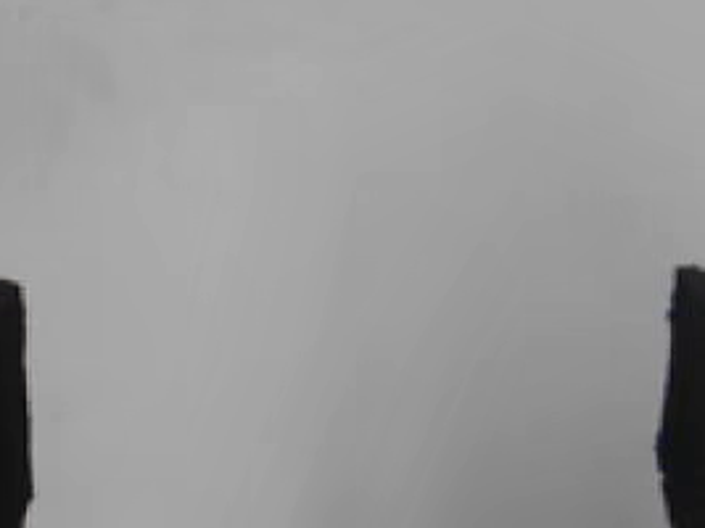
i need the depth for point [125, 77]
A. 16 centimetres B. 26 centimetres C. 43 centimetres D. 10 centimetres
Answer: C
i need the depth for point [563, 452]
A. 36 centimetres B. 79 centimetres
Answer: A
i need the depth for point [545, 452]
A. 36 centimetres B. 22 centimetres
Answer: A
